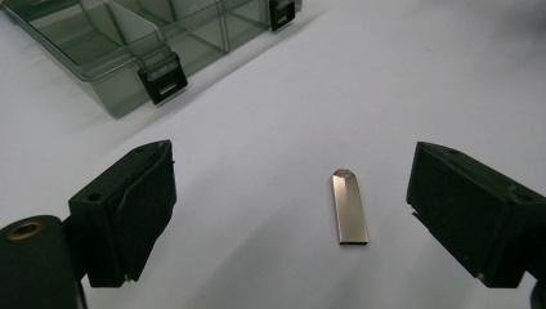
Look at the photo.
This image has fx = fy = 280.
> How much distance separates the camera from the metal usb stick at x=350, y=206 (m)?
0.134 meters
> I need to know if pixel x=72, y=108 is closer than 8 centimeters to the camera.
No
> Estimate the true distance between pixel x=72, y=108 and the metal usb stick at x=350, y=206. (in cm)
18.9 centimeters
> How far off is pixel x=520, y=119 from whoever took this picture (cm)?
16.9 centimeters
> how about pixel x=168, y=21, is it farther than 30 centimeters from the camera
No
